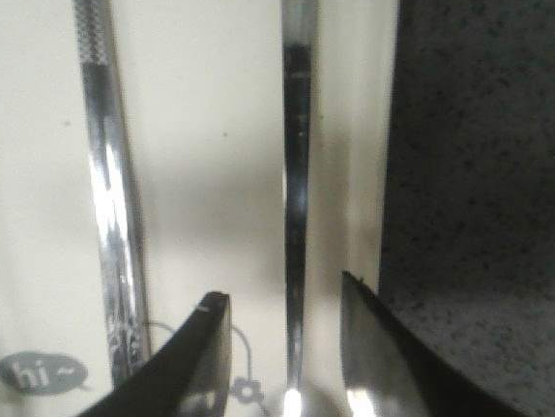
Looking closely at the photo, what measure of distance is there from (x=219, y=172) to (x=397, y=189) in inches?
2.16

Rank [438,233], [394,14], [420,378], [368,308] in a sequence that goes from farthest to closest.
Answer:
[438,233], [394,14], [368,308], [420,378]

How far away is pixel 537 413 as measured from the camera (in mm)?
168

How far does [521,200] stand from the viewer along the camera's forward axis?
0.146m

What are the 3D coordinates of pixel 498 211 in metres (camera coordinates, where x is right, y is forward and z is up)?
(0.068, 0.147, -0.001)

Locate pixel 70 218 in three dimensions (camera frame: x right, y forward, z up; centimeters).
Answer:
(-6.5, 15.1, -0.3)

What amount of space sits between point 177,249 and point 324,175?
53 millimetres

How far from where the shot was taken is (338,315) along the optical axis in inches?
6.21

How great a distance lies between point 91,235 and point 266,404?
8.3 centimetres

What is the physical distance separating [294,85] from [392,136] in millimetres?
33

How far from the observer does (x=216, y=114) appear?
0.140 metres

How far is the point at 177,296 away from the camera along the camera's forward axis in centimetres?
15.9

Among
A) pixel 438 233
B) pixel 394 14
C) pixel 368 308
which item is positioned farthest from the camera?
pixel 438 233

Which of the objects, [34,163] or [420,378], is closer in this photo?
[420,378]

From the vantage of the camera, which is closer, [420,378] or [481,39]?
[420,378]

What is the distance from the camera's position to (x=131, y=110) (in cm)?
14.1

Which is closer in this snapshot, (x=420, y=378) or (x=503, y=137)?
(x=420, y=378)

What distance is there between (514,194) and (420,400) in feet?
0.318

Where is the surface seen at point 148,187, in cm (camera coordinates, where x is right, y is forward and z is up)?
(-4.0, 14.8, 0.7)

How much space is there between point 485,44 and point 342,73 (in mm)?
40

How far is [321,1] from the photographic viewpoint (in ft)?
0.419

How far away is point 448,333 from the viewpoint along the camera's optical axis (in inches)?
6.31

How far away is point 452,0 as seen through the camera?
12.9 centimetres
